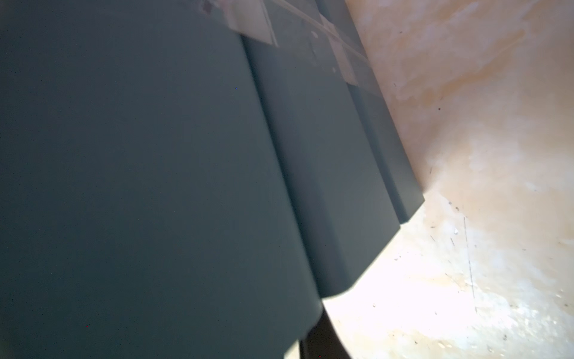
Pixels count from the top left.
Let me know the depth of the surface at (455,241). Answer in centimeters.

16.0 cm.

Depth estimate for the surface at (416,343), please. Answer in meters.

0.186 m.

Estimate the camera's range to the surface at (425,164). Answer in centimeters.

16.7 cm.

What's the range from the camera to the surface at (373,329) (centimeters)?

21.3 cm.

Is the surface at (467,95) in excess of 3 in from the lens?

Yes.

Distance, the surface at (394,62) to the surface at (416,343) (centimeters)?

23.8 cm.

